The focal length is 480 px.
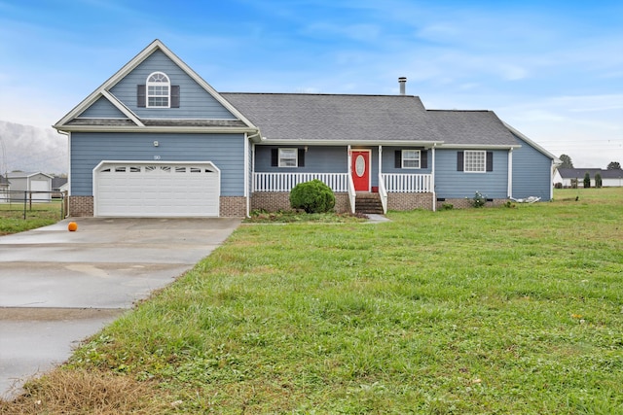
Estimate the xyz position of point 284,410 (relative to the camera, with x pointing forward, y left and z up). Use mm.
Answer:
(2818, 158, -1201)

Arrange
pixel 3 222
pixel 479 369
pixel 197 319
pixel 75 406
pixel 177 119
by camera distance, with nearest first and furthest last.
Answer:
pixel 75 406
pixel 479 369
pixel 197 319
pixel 3 222
pixel 177 119

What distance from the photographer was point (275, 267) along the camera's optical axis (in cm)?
725

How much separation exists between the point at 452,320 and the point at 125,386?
293 centimetres

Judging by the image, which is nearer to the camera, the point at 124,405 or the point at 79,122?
the point at 124,405

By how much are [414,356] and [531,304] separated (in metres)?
2.13

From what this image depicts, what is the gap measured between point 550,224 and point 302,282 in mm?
10868

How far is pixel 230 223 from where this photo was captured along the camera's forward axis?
15859 millimetres

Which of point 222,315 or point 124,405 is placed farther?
point 222,315

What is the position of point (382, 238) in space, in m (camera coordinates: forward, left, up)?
(10.88, -1.61, -0.71)

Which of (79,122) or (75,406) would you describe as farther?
(79,122)

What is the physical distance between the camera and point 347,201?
20797 millimetres

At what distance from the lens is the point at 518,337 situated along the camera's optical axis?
13.3 feet

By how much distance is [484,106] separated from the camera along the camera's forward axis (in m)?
35.2

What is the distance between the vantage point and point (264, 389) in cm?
310

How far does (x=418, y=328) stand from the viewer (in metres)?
4.27

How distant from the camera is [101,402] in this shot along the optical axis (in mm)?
2855

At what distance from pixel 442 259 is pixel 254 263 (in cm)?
309

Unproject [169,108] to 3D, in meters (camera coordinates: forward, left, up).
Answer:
(17.92, 5.32, 3.73)

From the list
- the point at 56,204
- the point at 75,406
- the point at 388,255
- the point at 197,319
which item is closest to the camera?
the point at 75,406

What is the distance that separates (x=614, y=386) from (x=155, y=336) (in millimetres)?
3335

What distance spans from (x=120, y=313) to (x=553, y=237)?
964 centimetres

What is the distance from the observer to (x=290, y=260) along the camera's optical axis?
7.82 m
